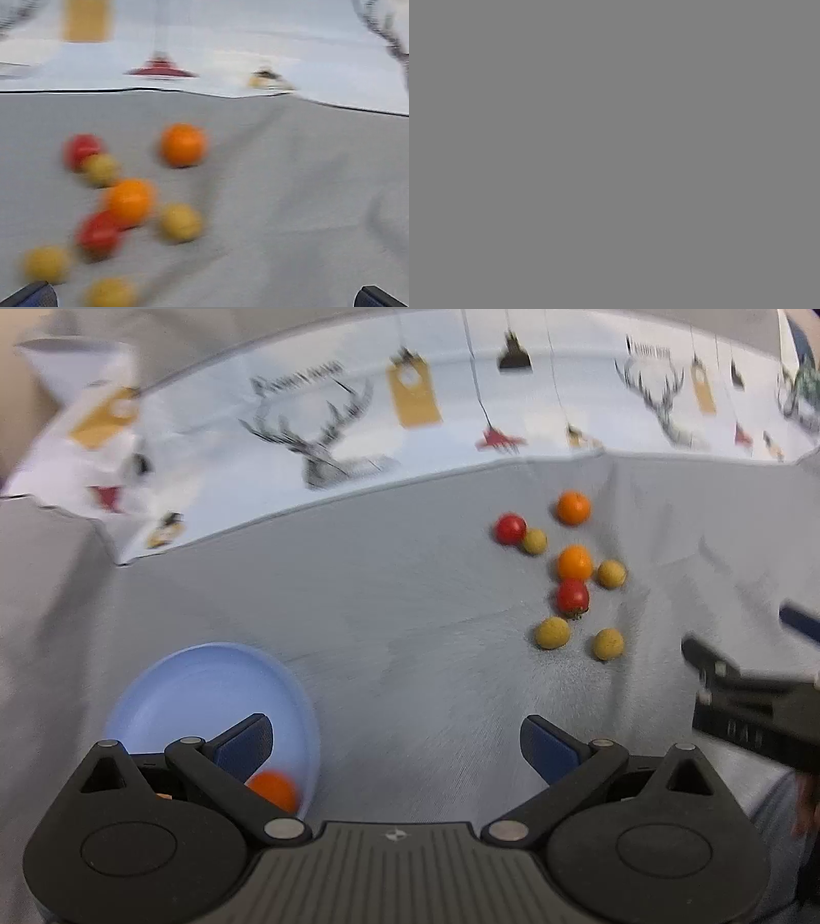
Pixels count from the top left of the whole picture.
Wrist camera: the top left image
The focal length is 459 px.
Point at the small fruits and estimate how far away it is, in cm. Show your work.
Location: (124, 222)
Edge pixels: (111, 216), (152, 186)
Size in pixels = √((152 − 111)² + (216 − 186)²) = 51 px
Real size ≈ 3.7 cm
Depth = focal length × real size ÷ size in pixels = 459 × 3.7 ÷ 51 = 33.3 cm
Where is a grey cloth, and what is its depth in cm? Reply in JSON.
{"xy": [333, 210], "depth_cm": 36.0}
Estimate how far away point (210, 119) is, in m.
0.454
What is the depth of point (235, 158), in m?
0.400
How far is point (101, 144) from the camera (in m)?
0.406
